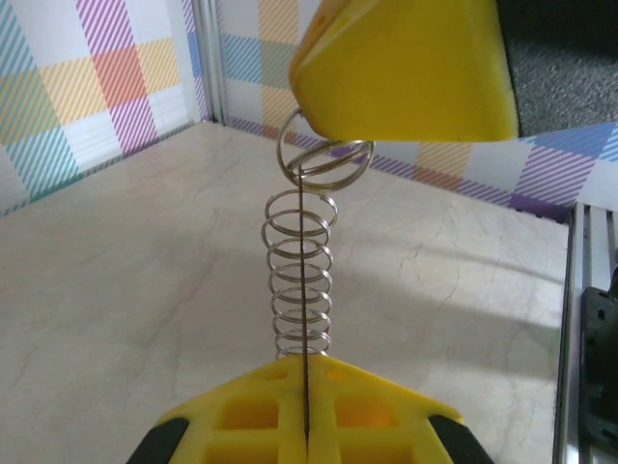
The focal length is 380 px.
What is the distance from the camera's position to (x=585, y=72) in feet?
0.207

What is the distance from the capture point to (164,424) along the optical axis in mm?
62

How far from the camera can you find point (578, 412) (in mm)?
329

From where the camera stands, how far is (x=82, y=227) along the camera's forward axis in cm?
52.3

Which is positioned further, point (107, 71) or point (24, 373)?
point (107, 71)

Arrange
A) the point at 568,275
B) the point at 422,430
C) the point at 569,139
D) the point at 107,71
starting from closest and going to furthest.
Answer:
the point at 422,430 < the point at 568,275 < the point at 569,139 < the point at 107,71

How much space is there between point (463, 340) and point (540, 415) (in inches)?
3.46

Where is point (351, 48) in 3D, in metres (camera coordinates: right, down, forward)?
(0.008, -0.032, 0.065)

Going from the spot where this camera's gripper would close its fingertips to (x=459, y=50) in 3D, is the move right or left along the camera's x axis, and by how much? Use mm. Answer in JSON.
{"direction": "right", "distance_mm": 23}

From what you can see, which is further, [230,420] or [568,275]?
[568,275]

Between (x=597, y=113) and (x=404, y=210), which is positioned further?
(x=404, y=210)

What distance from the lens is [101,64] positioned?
2.059 ft

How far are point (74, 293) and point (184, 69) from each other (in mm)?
543

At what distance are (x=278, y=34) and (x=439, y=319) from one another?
0.601 m

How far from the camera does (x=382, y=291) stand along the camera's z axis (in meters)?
0.440

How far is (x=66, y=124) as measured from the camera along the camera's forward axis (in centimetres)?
60.6

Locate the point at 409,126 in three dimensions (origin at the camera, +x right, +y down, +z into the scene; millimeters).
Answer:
(20, -20, 70)

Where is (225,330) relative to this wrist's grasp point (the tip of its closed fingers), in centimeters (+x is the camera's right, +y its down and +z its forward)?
(-8.2, 6.5, 30.0)

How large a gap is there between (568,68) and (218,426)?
3.28 inches

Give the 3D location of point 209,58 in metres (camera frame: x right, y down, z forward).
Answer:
(-0.200, -0.370, 0.800)

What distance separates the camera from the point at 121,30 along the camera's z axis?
0.638 m

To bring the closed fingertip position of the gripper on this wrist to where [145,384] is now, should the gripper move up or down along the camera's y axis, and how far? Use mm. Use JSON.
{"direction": "down", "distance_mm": 102}

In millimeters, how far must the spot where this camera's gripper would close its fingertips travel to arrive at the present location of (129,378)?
317

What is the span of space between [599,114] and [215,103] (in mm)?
876

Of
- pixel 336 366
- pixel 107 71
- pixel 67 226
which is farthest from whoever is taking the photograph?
pixel 107 71

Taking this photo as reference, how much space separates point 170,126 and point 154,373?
0.586m

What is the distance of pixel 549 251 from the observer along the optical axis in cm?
50.3
